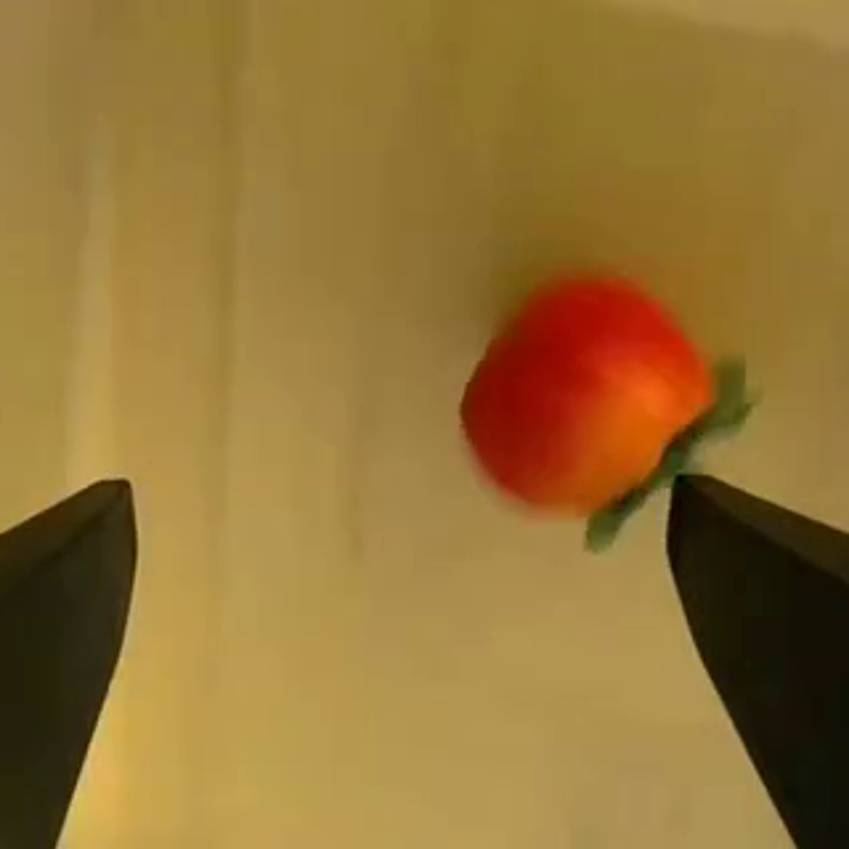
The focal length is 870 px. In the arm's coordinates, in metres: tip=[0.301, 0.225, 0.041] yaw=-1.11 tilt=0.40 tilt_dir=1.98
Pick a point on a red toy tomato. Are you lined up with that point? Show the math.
Red toy tomato: pixel (595, 399)
Spot straight below the gripper: (451, 451)
Gap right in the picture: about 0.020 m
Gap up in the picture: about 0.011 m
Picture right, in the arm's axes = (cos(yaw), sin(yaw)) = (cos(-1.11), sin(-1.11)) = (0.445, -0.896)
Picture up, in the arm's axes = (-sin(yaw), cos(yaw)) = (0.896, 0.445)
Move = gap right * picture right + gap up * picture up = 0.020 * (0.445, -0.896) + 0.011 * (0.896, 0.445) = (0.019, -0.013) m
New position = tip + move = (0.301, 0.225) + (0.019, -0.013) = (0.320, 0.212) m
Distance to move = sqrt(0.019^2 + (-0.013)^2) = 0.023 m
Lined up (within 0.02 m)? 0.023 >= 0.02, so no
